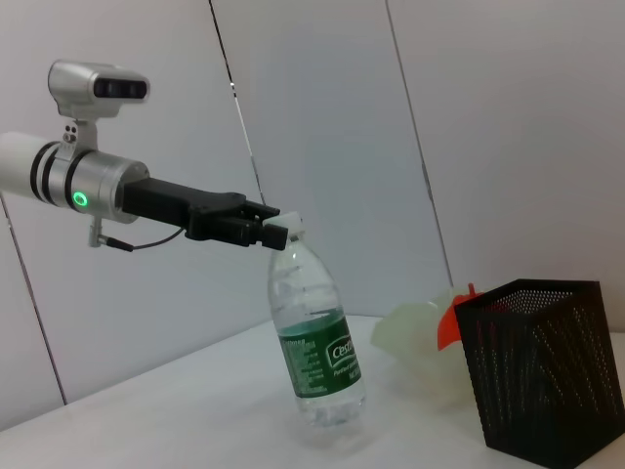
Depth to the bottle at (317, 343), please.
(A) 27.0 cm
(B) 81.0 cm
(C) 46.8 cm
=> (C) 46.8 cm
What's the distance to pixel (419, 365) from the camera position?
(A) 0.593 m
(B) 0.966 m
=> (A) 0.593 m
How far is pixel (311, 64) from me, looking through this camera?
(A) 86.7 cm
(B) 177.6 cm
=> (A) 86.7 cm
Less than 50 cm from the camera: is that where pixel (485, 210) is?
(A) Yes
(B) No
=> (B) No
